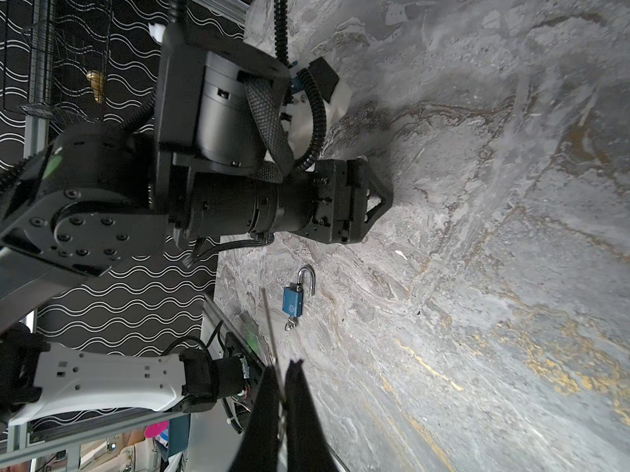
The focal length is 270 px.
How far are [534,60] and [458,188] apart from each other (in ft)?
0.306

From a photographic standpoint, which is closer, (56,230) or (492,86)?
(56,230)

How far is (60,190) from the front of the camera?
0.367 feet

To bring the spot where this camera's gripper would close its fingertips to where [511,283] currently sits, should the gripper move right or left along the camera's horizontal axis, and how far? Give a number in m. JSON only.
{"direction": "right", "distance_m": 0.154}

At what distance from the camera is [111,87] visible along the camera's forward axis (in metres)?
0.530

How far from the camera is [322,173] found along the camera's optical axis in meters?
0.219

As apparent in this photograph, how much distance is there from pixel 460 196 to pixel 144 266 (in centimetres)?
68.4

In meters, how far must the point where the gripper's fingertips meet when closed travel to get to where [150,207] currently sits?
0.113

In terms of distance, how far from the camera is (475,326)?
0.751 feet

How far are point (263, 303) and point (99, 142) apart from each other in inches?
15.32

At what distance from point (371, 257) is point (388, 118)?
14.5 centimetres

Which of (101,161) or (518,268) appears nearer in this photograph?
(101,161)

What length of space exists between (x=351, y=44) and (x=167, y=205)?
325 mm

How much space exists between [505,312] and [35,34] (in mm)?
812

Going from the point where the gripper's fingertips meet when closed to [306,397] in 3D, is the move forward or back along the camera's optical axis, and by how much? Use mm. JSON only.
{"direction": "back", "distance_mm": 18}

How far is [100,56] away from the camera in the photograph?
0.509 m

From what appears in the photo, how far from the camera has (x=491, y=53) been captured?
22.9 centimetres

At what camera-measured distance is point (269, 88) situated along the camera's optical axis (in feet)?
0.426

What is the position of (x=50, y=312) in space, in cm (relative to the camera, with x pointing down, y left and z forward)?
(15.9, 58.3, 51.6)

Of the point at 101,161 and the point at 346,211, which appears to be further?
the point at 346,211

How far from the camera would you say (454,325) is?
240 mm

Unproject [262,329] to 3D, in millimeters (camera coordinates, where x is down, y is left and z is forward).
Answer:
(161, 100, 482)

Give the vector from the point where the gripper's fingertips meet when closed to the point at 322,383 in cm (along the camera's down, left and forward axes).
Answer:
(13.3, -2.0, 26.1)

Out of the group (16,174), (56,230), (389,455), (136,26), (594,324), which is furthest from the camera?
(136,26)

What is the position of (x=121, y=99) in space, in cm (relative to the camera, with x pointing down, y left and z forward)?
(-29.2, 44.2, 54.4)

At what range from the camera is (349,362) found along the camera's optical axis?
32.3 cm

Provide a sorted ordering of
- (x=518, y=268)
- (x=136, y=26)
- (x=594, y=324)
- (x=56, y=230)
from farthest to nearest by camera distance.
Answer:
(x=136, y=26) → (x=518, y=268) → (x=594, y=324) → (x=56, y=230)
